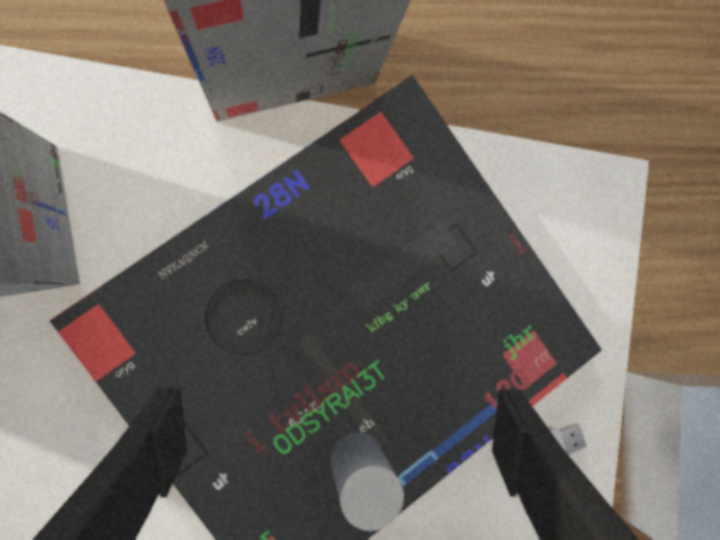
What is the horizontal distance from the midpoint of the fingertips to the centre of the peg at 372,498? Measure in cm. 4.8cm
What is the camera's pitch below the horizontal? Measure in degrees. 82°
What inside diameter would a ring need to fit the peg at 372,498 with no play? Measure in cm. 2.4cm
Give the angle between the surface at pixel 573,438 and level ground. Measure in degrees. 1°
